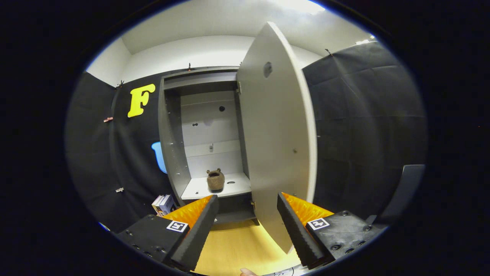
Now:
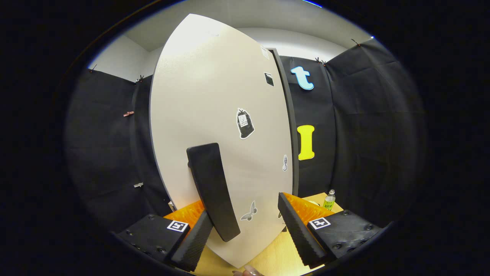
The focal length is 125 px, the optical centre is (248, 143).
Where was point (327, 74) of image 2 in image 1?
hidden
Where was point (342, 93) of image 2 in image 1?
hidden
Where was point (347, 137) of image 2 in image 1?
hidden
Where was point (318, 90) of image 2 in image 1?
hidden
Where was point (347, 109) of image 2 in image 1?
hidden
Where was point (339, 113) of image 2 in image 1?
hidden
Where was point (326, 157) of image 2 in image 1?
hidden
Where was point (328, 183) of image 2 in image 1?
hidden
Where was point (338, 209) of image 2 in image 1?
hidden
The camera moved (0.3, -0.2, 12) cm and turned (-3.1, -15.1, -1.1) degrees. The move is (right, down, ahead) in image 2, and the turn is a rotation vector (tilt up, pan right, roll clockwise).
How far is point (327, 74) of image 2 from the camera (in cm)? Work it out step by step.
In image 1: hidden, so can't triangulate
Depth ≈ 86.2 cm
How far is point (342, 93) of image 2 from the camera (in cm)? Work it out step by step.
In image 1: hidden, so can't triangulate
Depth ≈ 78.0 cm
